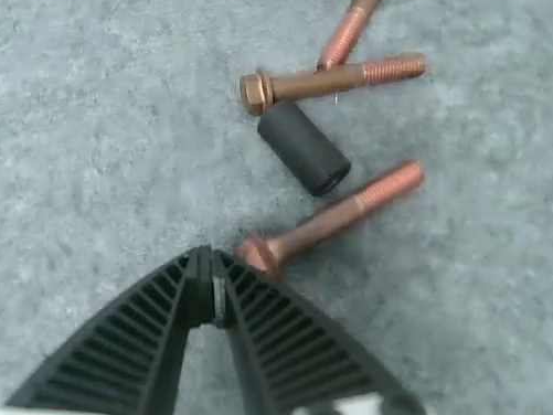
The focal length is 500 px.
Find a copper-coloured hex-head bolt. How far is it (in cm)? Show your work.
Pixel: (261, 91)
Edge pixels: (240, 96), (419, 53)
Size in pixels = √((419 − 240)² + (96 − 53)²) = 184 px
Physical size ≈ 7.5 cm
Depth = focal length × physical size / size in pixels = 500 × 7.5 / 184 = 20.4 cm
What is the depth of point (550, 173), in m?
0.18
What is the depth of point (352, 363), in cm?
8.9
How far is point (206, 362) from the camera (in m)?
0.16
